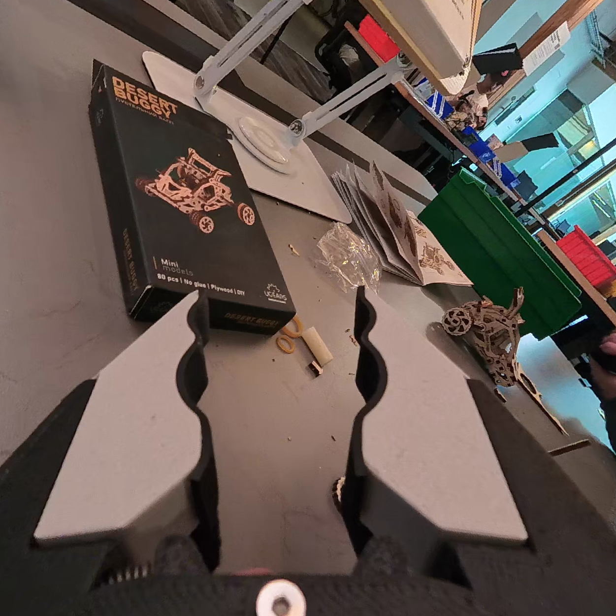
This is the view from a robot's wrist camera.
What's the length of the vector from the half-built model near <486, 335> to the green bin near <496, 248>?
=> 23.4 centimeters
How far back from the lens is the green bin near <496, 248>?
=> 63.9 centimeters
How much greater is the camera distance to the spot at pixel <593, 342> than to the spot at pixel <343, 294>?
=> 230.4 centimeters
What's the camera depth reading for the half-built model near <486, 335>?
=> 45.9 centimeters
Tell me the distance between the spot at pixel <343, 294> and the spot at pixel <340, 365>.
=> 8.8 centimeters
